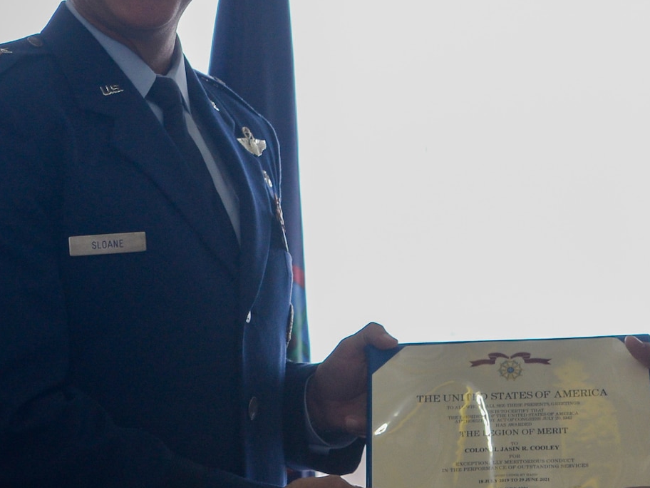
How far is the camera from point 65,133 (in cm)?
170

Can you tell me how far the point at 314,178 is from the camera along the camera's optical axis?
3407 mm

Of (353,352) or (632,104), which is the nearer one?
(353,352)

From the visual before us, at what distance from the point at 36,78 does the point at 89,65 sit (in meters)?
0.09

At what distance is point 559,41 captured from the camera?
10.6 ft

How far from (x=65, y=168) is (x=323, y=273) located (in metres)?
1.73

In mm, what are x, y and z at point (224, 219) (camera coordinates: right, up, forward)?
(-167, 43, 1794)

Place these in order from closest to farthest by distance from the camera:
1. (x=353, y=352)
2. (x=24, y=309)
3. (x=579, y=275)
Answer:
1. (x=24, y=309)
2. (x=353, y=352)
3. (x=579, y=275)

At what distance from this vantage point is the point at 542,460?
68.4 inches

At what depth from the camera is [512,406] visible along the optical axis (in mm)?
1786

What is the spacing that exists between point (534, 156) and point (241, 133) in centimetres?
144

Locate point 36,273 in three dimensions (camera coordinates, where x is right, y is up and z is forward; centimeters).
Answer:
(-43, -4, 162)

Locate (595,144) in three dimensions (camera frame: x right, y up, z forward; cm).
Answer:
(87, 32, 321)

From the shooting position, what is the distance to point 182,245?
172cm

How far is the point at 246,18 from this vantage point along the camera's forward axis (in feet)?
10.2

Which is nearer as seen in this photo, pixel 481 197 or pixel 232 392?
pixel 232 392

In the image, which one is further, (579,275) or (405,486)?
(579,275)

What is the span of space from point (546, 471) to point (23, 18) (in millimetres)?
2578

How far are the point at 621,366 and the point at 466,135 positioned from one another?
5.30 ft

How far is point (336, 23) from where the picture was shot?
11.2ft

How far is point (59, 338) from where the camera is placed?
5.33 ft

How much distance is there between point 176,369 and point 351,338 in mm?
438

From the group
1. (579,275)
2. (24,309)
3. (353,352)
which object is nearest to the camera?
(24,309)
